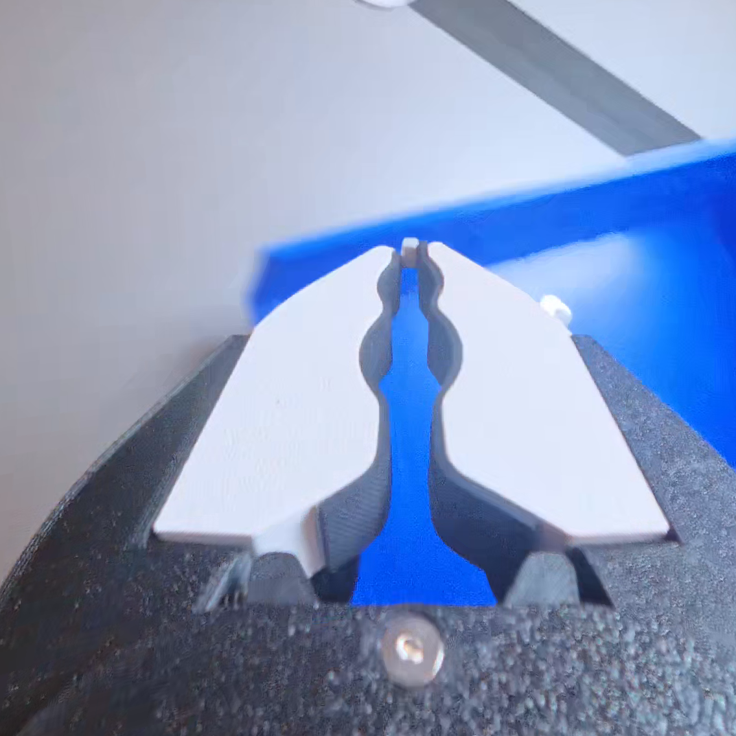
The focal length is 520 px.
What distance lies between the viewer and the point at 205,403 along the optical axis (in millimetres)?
86

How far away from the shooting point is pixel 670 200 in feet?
0.823

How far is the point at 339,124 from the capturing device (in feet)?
0.932

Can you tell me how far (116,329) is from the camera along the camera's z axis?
0.273 meters

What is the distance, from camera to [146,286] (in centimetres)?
27.5

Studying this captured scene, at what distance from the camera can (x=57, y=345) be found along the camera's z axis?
27.1 cm

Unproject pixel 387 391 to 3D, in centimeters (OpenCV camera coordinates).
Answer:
(1.2, 0.8, 28.3)

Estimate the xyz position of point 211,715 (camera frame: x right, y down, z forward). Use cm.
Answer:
(-1.3, 2.9, 5.2)

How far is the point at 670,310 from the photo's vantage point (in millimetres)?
296

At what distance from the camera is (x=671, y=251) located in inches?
11.67

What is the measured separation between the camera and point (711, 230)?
29.9 centimetres

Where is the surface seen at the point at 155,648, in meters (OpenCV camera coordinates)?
(-0.020, 0.025, 0.057)
